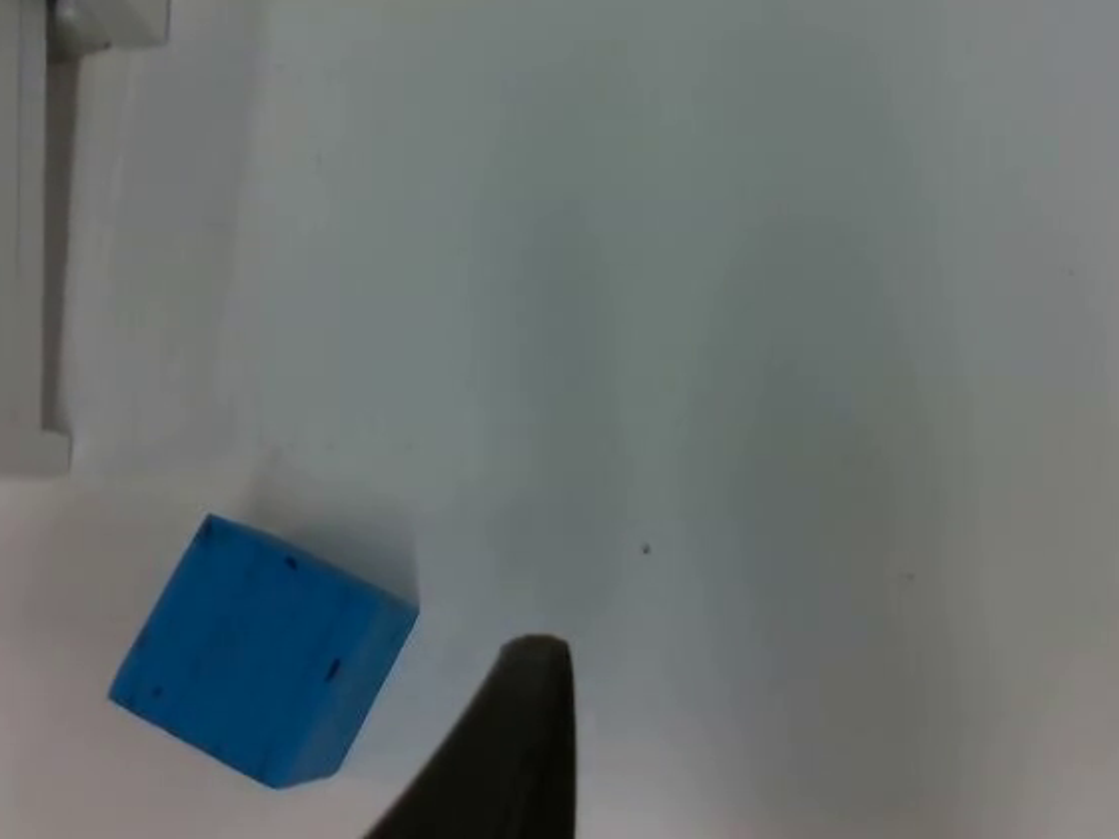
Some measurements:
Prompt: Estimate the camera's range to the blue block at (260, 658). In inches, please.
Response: 11.6in

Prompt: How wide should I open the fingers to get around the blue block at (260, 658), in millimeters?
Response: 64mm

